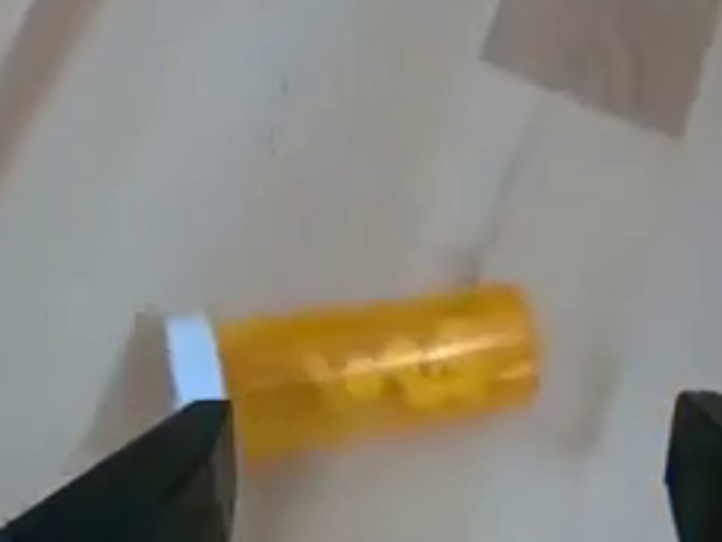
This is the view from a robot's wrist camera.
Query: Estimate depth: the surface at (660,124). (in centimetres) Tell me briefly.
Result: From where the picture was taken, the surface at (660,124) is about 21.5 cm away.
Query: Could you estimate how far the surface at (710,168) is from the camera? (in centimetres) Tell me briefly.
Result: Seen from the camera, the surface at (710,168) lies at a depth of 21.3 cm.
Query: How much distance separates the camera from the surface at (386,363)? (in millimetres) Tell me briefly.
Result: Looking through the camera, the surface at (386,363) is about 173 mm away.
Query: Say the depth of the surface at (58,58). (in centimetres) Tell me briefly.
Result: The distance from the camera to the surface at (58,58) is 19.9 cm.
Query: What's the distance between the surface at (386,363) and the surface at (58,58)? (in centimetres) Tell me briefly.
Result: Measured in 3D, the distance from the surface at (386,363) to the surface at (58,58) is 8.9 cm.
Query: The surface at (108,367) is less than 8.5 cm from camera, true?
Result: No.
